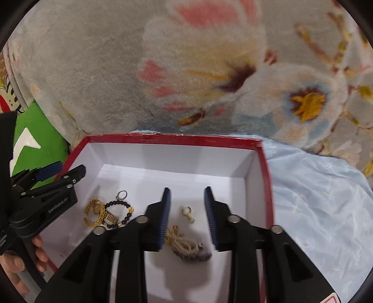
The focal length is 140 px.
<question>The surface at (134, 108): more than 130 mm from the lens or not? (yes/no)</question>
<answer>yes</answer>
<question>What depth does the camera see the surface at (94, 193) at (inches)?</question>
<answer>around 10.1 in</answer>
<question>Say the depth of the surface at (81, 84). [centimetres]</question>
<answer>around 19.1 cm</answer>
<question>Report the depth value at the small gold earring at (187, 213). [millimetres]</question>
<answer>around 212 mm</answer>
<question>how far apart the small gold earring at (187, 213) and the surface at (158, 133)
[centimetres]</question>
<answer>around 12.9 cm</answer>
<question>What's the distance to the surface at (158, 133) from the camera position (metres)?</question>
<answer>around 0.210 m</answer>
